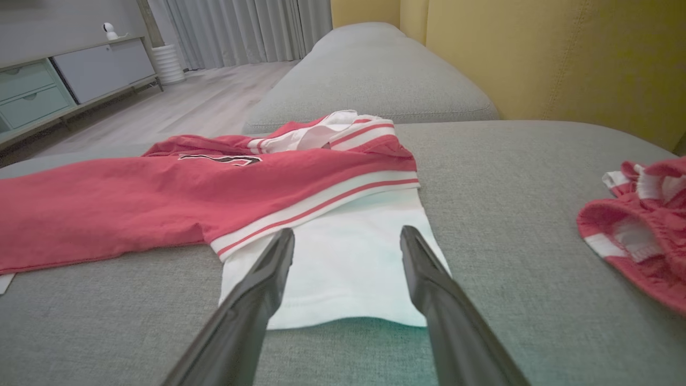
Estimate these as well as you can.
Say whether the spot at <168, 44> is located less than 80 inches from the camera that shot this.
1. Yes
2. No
2
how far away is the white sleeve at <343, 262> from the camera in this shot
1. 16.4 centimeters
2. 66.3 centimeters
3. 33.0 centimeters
1
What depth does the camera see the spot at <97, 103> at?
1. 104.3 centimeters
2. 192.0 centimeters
2
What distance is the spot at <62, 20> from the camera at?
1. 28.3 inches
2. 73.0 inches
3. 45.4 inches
2
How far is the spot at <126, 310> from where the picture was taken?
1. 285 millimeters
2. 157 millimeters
2
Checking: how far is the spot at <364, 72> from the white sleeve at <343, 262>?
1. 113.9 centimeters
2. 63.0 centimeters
2
